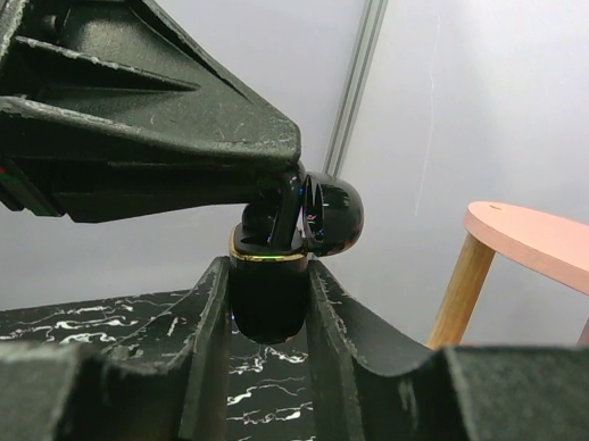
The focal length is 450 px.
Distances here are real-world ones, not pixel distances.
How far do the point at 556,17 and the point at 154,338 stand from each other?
76.1 cm

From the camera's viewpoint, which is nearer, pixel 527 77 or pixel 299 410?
pixel 299 410

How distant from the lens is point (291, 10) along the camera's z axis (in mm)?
812

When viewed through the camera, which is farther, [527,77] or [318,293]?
[527,77]

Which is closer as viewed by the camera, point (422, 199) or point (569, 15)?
point (569, 15)

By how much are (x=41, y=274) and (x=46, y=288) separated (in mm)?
27

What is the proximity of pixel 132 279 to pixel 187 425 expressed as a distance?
820 millimetres

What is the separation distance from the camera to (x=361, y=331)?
0.087 meters

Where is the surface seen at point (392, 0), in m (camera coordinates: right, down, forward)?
(0.193, -0.432, 0.869)

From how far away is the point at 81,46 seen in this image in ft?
0.416

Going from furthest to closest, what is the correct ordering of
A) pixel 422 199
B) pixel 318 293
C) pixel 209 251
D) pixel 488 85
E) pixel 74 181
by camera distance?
pixel 209 251 → pixel 422 199 → pixel 488 85 → pixel 74 181 → pixel 318 293

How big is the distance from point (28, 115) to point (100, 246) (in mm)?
729

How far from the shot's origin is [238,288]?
0.127 meters

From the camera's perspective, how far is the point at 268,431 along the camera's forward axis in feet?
1.899

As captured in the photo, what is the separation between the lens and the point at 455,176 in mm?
786

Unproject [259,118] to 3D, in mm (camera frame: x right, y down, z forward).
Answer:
(-10, -28, 123)

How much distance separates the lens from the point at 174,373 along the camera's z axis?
2.36 inches

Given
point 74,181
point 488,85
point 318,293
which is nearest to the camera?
point 318,293

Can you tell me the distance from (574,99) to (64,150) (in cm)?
70.9

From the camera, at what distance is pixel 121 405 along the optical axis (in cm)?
4.6

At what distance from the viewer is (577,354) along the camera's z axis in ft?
0.114

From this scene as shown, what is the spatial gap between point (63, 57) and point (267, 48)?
751mm

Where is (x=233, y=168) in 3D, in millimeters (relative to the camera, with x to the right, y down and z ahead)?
(-17, -14, 121)
